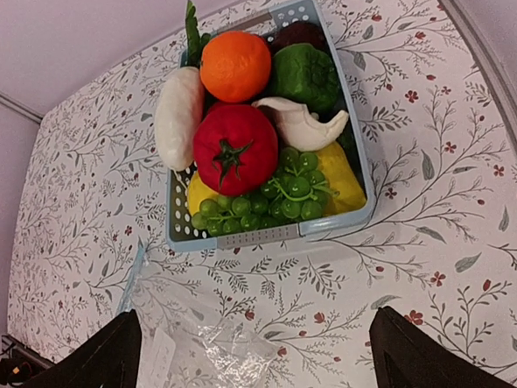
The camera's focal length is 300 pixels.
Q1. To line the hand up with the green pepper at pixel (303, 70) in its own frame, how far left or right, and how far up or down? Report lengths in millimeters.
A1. 50 millimeters right / 64 millimeters up

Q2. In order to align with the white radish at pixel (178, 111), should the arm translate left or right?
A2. left

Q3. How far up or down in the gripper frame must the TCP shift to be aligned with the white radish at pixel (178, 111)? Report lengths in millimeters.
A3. 21 millimeters up

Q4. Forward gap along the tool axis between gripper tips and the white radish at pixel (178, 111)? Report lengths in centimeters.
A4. approximately 23.5 centimeters

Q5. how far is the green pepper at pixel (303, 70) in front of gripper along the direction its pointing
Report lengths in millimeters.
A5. approximately 223 millimeters

